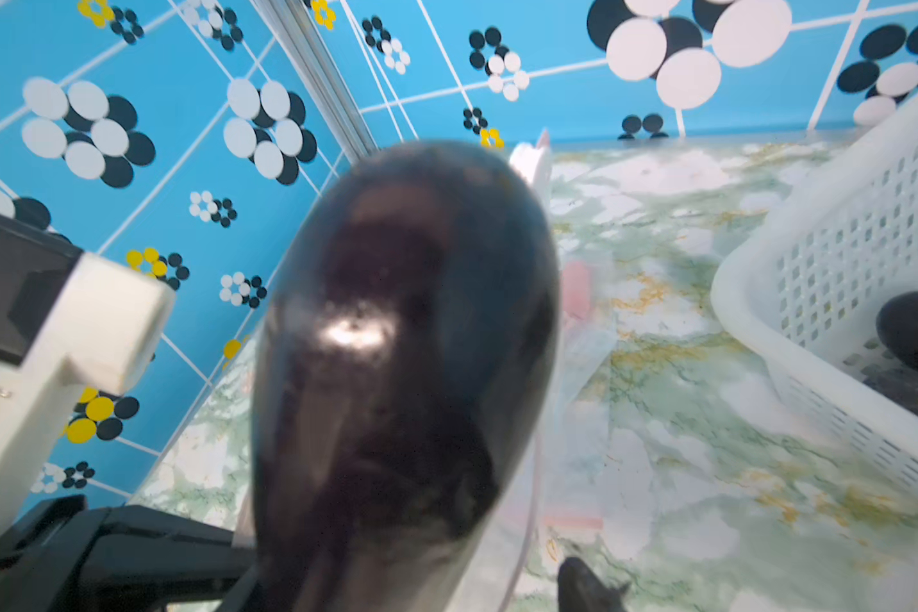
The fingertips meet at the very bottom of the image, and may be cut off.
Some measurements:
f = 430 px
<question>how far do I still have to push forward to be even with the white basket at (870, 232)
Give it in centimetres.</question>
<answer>19.3</answer>
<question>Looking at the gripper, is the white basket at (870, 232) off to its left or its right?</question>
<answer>right</answer>
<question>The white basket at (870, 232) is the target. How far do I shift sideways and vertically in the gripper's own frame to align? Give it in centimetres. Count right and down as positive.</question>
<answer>(27.3, -2.7)</answer>
